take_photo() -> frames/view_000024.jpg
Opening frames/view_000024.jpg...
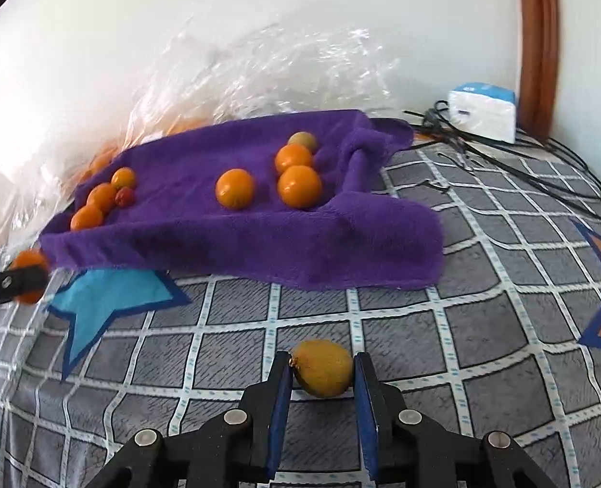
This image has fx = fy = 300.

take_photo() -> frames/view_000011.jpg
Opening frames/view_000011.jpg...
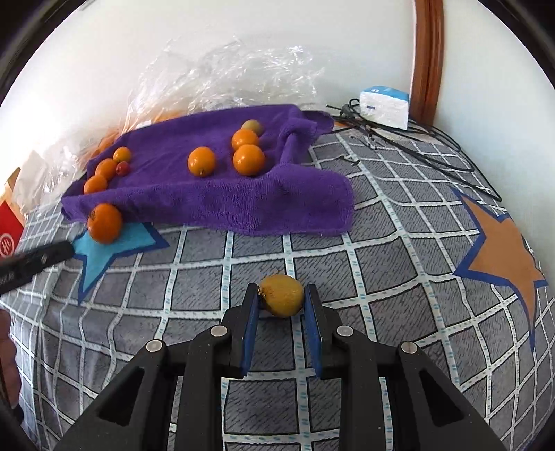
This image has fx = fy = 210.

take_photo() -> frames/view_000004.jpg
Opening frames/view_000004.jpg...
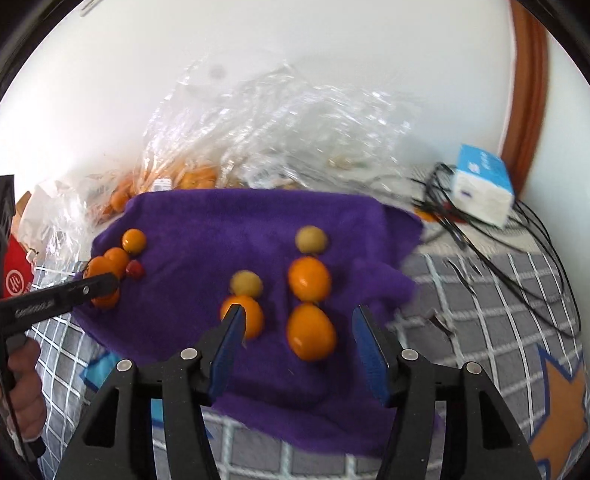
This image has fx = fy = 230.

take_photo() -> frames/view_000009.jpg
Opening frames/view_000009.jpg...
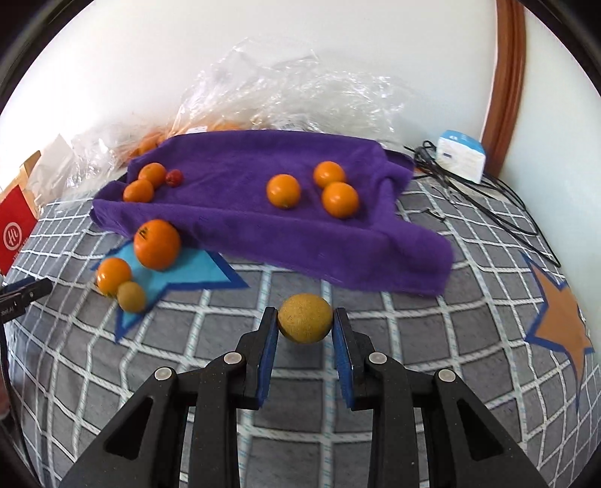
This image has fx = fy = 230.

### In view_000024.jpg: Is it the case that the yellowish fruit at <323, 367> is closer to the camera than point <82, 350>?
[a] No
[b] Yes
[b]

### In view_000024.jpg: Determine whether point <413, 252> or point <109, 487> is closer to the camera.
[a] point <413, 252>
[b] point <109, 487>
[b]

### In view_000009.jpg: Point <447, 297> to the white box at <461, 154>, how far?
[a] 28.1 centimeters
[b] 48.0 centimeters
[a]

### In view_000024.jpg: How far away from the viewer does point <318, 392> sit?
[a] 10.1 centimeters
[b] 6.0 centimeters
[a]

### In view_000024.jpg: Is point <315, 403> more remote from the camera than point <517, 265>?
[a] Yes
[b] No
[b]

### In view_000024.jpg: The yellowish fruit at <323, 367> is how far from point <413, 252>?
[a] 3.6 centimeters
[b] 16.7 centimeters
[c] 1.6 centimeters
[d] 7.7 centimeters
[d]

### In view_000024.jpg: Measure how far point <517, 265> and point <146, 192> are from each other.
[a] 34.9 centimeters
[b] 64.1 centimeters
[a]

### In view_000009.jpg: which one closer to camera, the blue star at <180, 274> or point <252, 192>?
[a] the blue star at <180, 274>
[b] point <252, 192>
[a]

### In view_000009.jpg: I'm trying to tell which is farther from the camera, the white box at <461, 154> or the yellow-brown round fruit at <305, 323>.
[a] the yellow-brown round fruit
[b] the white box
[b]

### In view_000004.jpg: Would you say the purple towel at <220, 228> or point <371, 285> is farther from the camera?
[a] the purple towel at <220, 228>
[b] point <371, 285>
[a]

